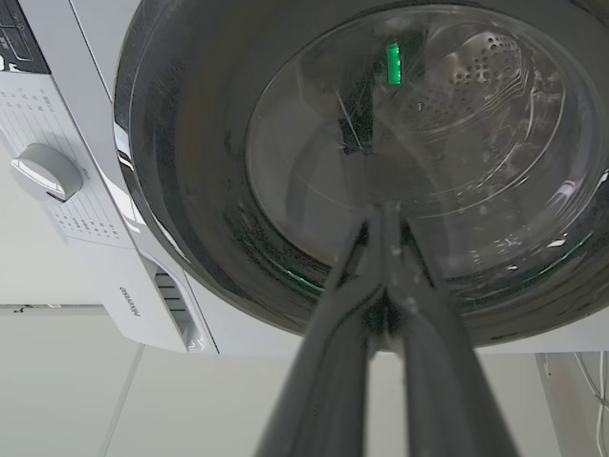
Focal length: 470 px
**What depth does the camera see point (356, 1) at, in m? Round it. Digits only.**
0.28

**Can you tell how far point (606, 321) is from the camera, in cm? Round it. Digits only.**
50

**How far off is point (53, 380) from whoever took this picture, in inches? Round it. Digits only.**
57

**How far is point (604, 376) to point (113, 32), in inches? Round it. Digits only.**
45

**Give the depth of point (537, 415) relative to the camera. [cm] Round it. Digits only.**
134

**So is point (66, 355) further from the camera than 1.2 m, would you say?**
Yep.

